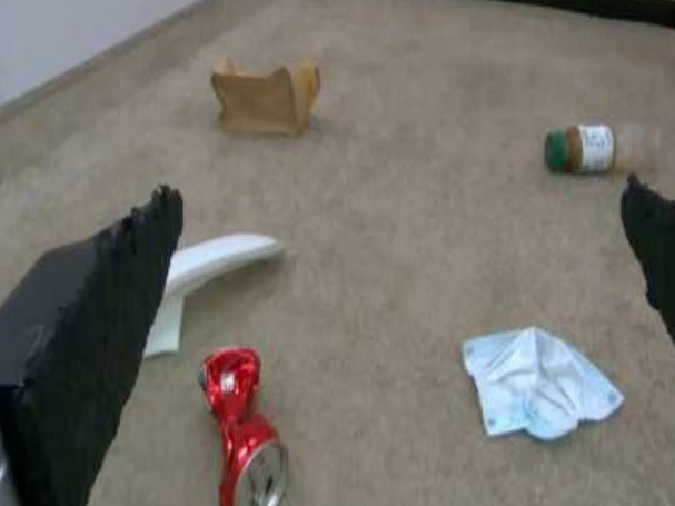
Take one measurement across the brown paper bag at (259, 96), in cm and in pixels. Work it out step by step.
Physical size ≈ 15.5 cm
Endpoints: (216, 95), (315, 99)
Size in pixels = √((315 − 216)² + (99 − 95)²) = 99 px
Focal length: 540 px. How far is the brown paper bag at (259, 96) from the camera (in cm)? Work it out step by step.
Distance from the camera = focal length × physical size / size in pixels = 540 × 15.5 / 99 = 84.5 cm
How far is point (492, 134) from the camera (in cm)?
89.4
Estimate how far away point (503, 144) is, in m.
0.869
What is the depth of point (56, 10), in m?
0.954
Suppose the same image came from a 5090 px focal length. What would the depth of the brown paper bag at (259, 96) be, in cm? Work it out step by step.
Distance from the camera = focal length × physical size / size in pixels = 5090 × 15.5 / 99 = 796.9 cm
